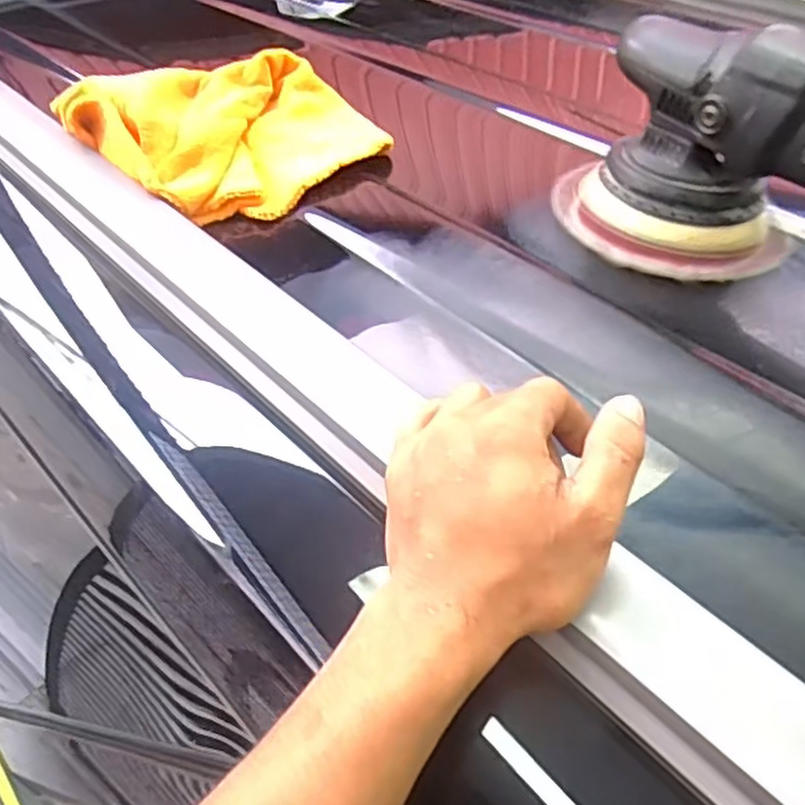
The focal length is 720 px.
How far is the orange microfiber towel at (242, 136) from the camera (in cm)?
60.5
